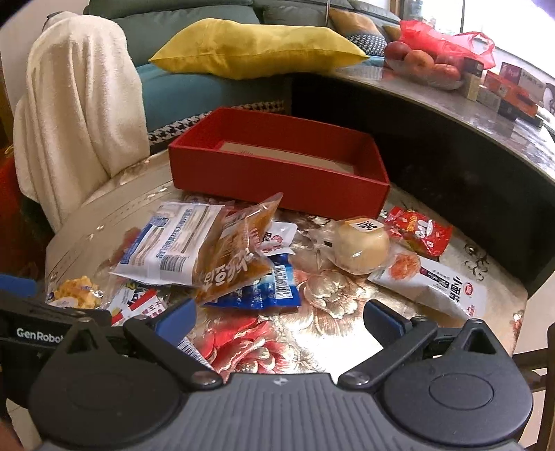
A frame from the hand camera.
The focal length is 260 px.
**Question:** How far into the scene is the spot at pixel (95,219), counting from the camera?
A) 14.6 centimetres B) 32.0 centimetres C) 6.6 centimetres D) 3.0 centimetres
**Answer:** B)

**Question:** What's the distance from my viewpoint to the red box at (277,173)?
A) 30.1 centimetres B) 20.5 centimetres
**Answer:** A)

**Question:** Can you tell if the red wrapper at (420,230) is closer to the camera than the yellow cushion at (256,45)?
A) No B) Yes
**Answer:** B)

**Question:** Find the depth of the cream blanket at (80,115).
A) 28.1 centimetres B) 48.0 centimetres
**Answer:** A)

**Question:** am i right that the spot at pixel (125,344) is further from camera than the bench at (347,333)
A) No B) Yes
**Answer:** A)

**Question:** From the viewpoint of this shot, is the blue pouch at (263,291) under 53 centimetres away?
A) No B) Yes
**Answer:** B)

